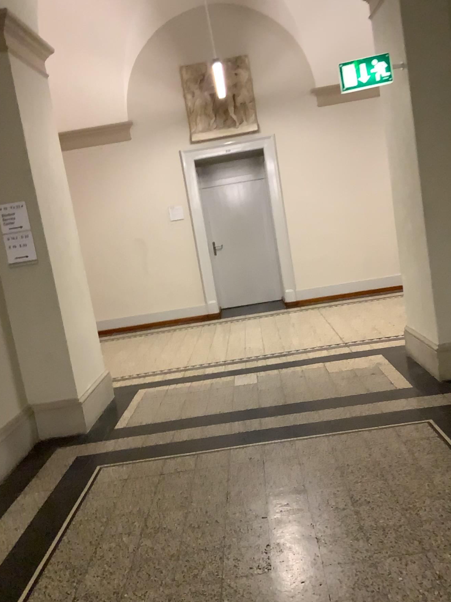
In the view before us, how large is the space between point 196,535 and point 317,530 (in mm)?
537

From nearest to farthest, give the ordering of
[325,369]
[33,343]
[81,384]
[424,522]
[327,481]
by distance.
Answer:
[424,522], [327,481], [33,343], [81,384], [325,369]

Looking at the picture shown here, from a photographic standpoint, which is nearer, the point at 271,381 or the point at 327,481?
the point at 327,481

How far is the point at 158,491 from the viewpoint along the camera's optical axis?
2.92 m

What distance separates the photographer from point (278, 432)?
11.4ft

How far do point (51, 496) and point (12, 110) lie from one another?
260cm

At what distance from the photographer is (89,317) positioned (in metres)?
4.64

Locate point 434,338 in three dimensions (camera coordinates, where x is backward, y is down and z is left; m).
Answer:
(-3.84, 0.26, -1.48)

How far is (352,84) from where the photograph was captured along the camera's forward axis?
394 centimetres

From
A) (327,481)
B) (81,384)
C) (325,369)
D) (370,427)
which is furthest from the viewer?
(325,369)

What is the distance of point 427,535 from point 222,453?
53.2 inches

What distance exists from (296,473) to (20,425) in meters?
2.07

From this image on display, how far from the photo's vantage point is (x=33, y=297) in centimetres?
397

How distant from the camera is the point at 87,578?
2297mm

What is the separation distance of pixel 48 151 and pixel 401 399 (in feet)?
10.4

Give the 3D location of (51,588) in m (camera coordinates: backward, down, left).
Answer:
(-2.27, 1.18, 0.72)

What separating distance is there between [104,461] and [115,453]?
4.4 inches

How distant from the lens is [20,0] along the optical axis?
4.00 meters

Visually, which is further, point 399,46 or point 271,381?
point 271,381

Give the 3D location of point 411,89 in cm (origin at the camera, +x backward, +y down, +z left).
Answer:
(-376, -147, -130)

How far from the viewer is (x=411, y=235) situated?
4.13 metres

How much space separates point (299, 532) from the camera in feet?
7.77

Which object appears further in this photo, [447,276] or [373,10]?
[373,10]
